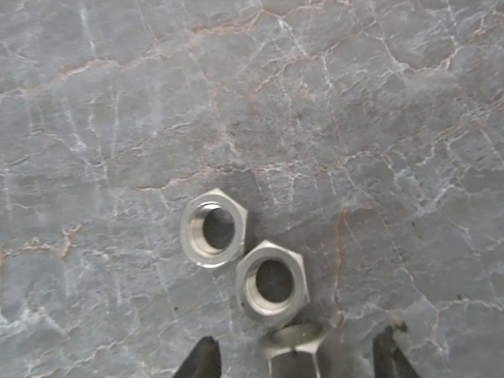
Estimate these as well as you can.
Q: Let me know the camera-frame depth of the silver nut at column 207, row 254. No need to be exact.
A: 12 cm.
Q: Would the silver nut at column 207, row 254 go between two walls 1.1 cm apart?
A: No.
